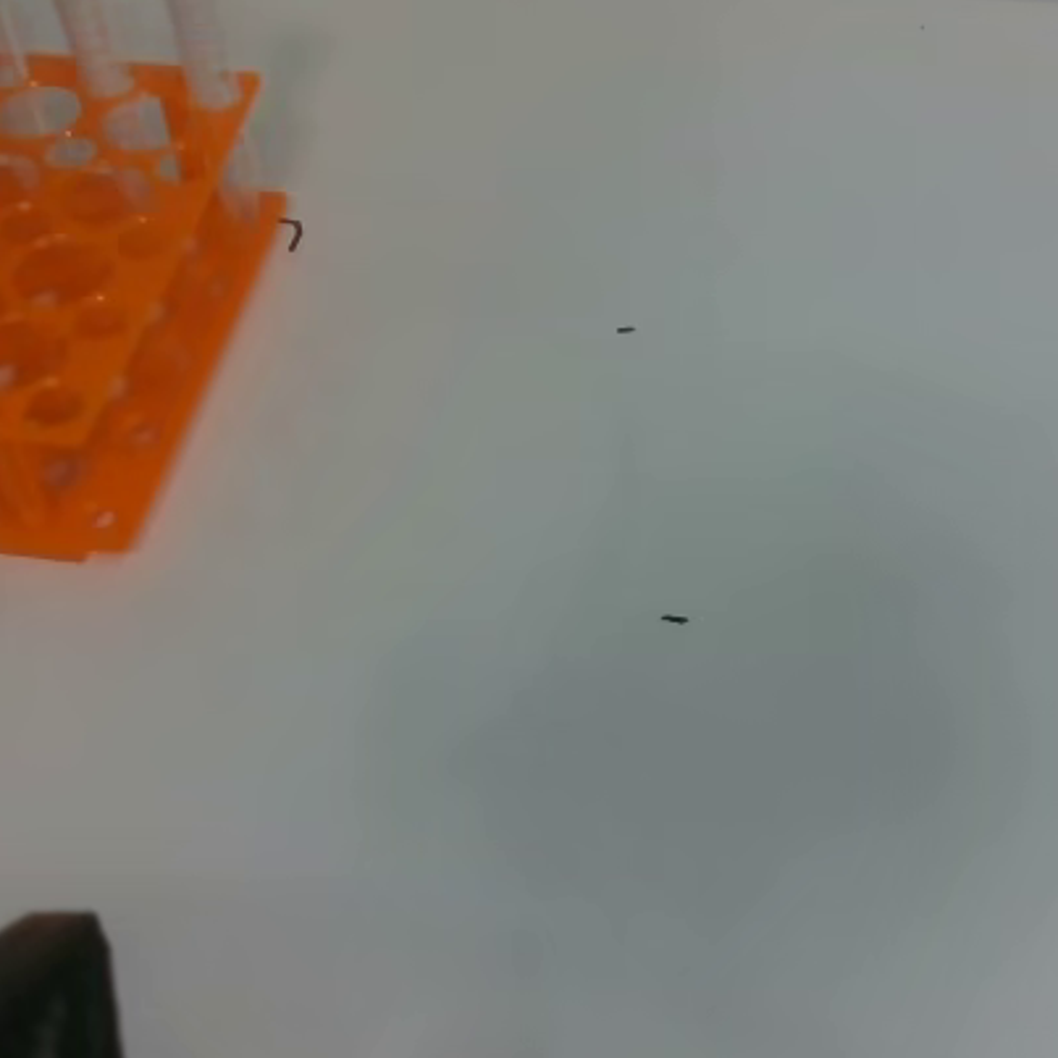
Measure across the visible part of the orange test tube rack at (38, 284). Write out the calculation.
Real span ≈ 15.9 cm
Opposite edges: (20, 552), (60, 55)
Span in the image = sqrt((60 - 20)^2 + (552 - 55)^2) = 499 px
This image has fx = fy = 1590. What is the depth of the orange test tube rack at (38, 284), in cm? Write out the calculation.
Depth = focal length * real span / span in the image = 1590 * 15.9 / 499 = 50.7 cm
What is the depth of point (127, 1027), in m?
0.389
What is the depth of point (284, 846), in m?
0.422
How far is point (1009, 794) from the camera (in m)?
0.434
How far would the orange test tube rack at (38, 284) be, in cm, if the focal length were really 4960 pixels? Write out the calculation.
Depth = focal length * real span / span in the image = 4960 * 15.9 / 499 = 158.0 cm
